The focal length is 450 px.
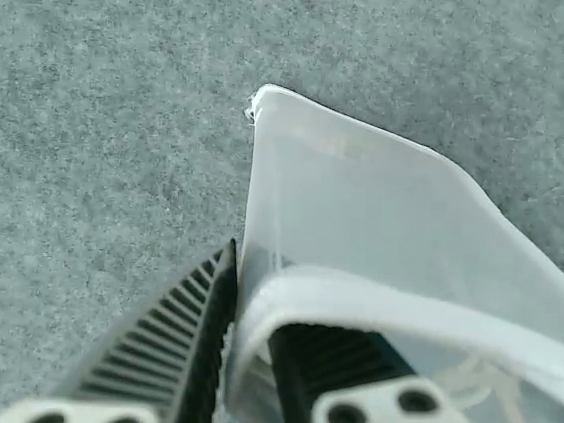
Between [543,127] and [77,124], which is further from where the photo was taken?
[543,127]

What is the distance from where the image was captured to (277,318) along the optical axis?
0.100 m

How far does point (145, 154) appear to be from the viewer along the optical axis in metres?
0.275

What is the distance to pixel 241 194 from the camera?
0.281 metres

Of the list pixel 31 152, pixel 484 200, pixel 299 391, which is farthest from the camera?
pixel 484 200

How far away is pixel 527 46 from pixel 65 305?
13.58 inches

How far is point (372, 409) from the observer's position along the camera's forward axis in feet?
0.240

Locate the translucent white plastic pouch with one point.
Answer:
(365,193)

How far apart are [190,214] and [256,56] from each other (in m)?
0.107

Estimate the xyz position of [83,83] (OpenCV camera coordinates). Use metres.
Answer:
(-0.118, -0.076, 0.271)

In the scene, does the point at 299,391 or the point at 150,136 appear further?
the point at 150,136

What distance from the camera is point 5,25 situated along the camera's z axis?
0.266 m

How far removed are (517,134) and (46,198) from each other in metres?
0.305

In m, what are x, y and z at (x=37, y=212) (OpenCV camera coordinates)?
(-0.144, 0.000, 0.268)

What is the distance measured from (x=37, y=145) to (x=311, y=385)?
0.810 feet

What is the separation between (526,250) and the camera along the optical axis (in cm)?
29.6

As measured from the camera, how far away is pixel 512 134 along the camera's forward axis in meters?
0.308

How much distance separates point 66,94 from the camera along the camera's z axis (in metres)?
0.270
